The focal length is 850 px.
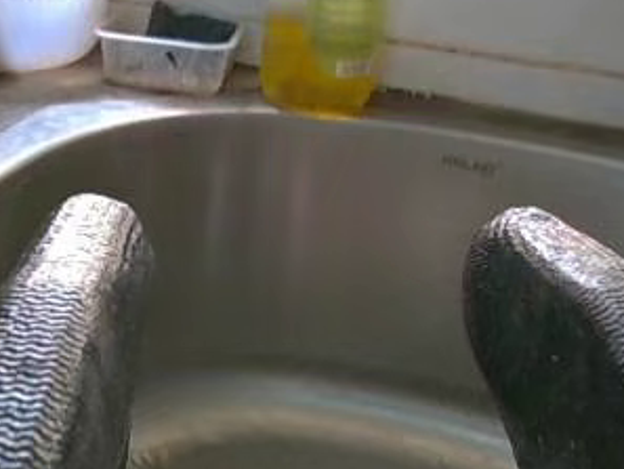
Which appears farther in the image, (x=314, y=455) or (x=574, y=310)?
(x=314, y=455)

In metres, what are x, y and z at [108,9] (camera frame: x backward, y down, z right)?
(-0.561, -0.154, -0.140)

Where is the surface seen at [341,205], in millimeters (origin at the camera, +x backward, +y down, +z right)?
(-514, -19, 17)

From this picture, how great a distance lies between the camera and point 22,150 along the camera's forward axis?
39.3 centimetres

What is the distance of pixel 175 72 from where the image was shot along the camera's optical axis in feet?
1.619

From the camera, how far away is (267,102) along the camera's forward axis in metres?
0.507

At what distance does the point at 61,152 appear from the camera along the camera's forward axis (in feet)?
1.344

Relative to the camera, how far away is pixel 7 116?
433mm

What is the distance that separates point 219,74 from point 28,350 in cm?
44.6

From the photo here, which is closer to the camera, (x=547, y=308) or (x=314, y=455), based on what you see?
(x=547, y=308)

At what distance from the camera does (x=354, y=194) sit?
51.3 cm

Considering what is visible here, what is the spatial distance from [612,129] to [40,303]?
0.516 m

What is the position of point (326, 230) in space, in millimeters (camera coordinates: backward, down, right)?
(-517, -3, 8)

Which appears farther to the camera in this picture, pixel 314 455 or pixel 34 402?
pixel 314 455

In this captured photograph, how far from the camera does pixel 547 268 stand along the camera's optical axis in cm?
8.6

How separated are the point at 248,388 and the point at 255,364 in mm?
14

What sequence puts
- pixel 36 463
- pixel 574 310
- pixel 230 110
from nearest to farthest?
pixel 36 463
pixel 574 310
pixel 230 110

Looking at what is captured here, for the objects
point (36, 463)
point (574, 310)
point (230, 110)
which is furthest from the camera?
point (230, 110)

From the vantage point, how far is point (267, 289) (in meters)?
0.520

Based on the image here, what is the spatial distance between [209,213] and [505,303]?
406mm

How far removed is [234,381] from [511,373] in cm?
44.1

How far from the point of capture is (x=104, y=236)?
86mm

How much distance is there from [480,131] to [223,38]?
17.1 cm
